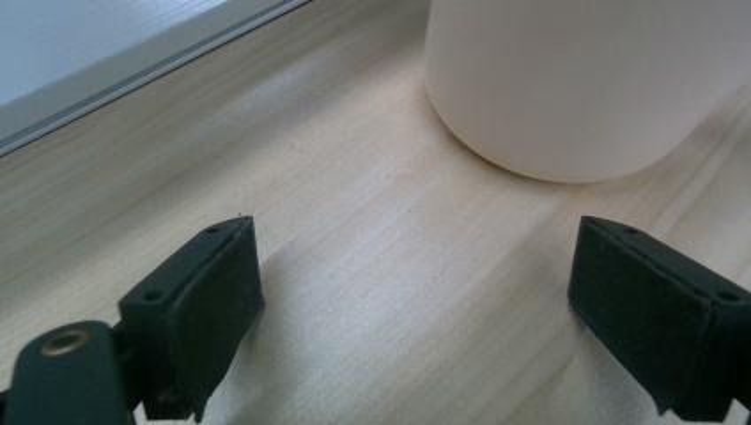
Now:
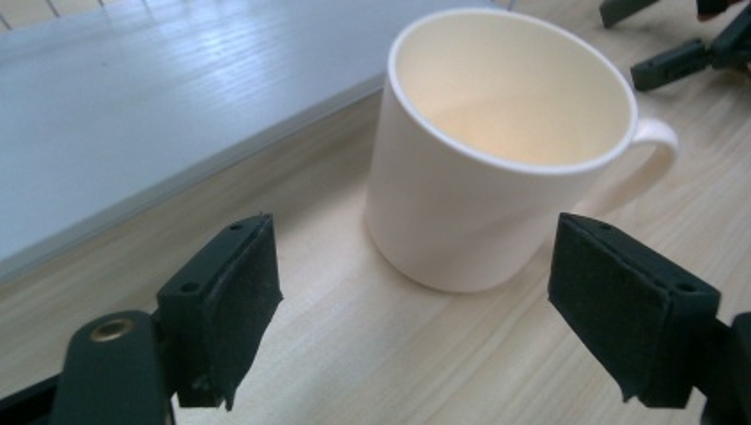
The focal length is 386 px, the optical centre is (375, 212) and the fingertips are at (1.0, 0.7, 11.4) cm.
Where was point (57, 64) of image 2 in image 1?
out of view
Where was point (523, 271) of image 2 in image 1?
[672, 156]
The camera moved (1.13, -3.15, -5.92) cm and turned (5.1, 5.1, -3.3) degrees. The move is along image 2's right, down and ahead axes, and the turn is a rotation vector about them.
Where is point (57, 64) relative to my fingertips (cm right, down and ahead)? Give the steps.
Match in image 1: out of view, so can't triangulate
Depth by eye: about 21.2 cm
Right of the camera: about -17.7 cm
Down from the camera: about -8.2 cm
Offset = (right, down, depth) - fingertips = (-17.7, -8.2, 21.2) - (1.0, 0.7, 11.4) = (-18.7, -8.9, 9.8) cm
Between the fingers? no
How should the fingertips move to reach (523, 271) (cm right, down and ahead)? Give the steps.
Match in image 1: (672, 156)
Lens distortion: small
Corrected for the turn = (672, 156) rotated by (-5.1, -5.1, 3.3) degrees = (621, 208)
Shift in x = 621 - 523 = 98 px
Pixels from centre = 621 - 375 = 246 px
Depth = (focal length * move right - pixels from centre * move ahead) / shift = (386 * 1.13 - 246 * (-5.92)) / 98 = (436.18 - (-1456.32)) / 98 = 1892.5 / 98 = 19.3 cm
Right of the camera = (x - centre x) * depth / focal length = (523 - 375) * 19.3 / 386 = 7.4 cm
Down from the camera = (y - centre y) * depth / focal length = (271 - 212) * 19.3 / 386 = 3.0 cm
Offset = (right, down, depth) - fingertips = (7.4, 3.0, 19.3) - (1.0, 0.7, 11.4) = (6.4, 2.3, 7.9) cm
Between the fingers? no
